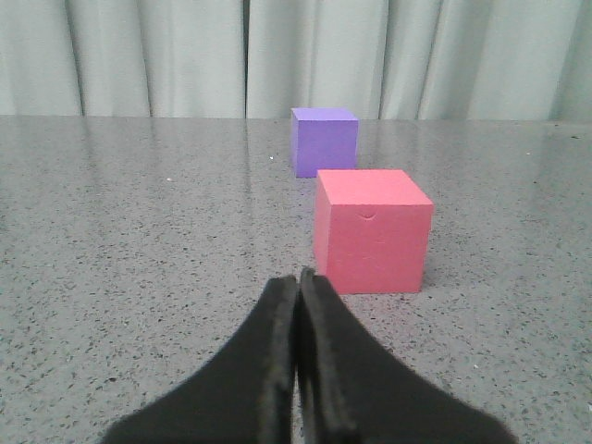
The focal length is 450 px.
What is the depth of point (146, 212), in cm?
37.7
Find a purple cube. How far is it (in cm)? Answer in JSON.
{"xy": [324, 131], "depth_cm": 44.5}
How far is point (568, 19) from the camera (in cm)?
70.2
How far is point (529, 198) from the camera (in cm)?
43.0
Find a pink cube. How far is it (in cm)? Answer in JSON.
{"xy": [373, 213], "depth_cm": 25.4}
